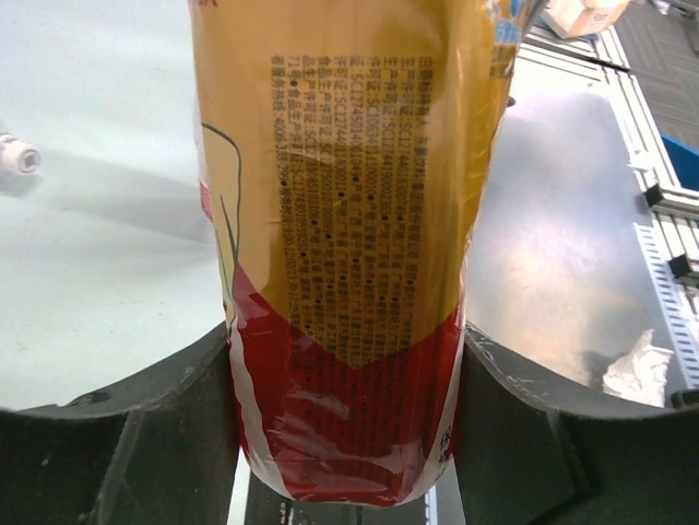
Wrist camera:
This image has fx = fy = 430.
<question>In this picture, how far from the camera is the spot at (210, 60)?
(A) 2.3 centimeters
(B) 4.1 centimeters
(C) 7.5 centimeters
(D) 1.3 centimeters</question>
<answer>(C)</answer>
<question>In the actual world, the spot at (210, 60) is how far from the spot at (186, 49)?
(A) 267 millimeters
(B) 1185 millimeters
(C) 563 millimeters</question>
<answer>(C)</answer>
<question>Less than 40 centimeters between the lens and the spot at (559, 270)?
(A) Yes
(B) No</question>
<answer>(B)</answer>
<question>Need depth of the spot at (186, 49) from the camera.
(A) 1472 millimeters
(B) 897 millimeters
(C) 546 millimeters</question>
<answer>(C)</answer>
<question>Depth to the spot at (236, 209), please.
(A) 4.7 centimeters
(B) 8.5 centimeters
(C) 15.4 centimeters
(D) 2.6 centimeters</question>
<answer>(B)</answer>
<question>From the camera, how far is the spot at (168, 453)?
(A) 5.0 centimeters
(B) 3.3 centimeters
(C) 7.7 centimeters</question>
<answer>(C)</answer>
